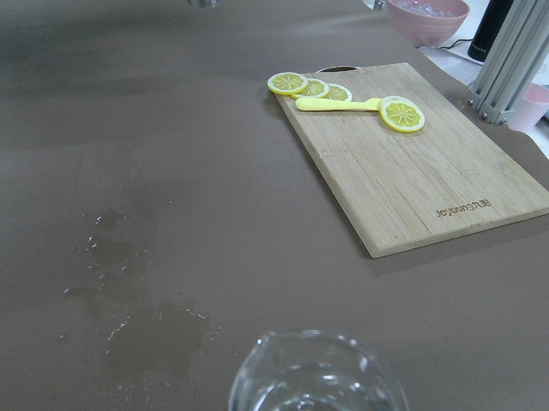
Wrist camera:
| the point at column 49, row 218 depth estimate | 40cm |
| depth of the point at column 443, row 396 | 31cm |
| larger camera distance the point at column 159, row 135 or the point at column 246, row 260 | the point at column 159, row 135 |
| viewer distance to the point at column 525, row 375 | 32cm |
| viewer distance to the point at column 240, row 203 | 43cm |
| camera depth of the point at column 523, row 87 | 53cm |
